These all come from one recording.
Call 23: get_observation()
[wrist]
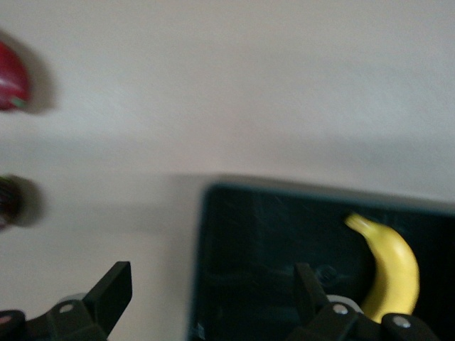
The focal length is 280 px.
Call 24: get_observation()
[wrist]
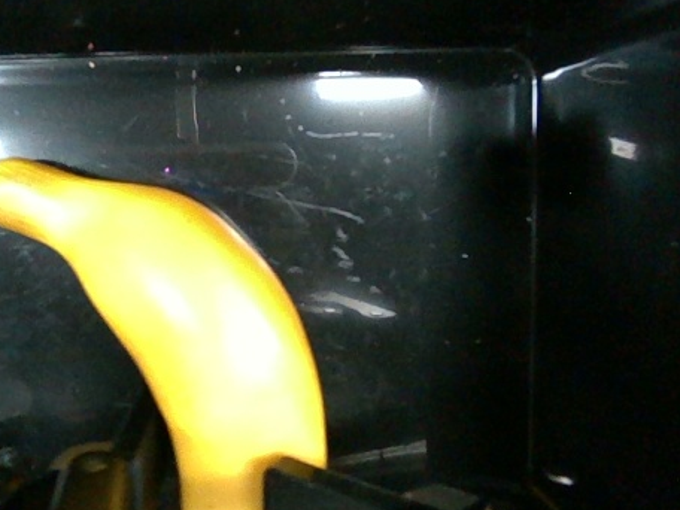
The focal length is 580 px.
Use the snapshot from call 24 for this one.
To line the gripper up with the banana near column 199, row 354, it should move 0.1 cm to the left and 4.1 cm up.
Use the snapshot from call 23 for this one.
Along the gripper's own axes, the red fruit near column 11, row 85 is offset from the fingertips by 20.3 cm to the left, 13.9 cm up and 11.5 cm forward.
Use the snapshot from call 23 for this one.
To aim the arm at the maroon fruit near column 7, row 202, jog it 22.8 cm to the left and 2.0 cm up.
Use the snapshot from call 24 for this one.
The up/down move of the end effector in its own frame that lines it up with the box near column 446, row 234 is 6.0 cm up.
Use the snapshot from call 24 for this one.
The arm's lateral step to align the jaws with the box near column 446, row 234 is 6.4 cm to the right.
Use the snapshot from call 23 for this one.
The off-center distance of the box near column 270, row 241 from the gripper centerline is 6.0 cm to the right.
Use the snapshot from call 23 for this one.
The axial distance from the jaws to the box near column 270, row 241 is 17.0 cm.
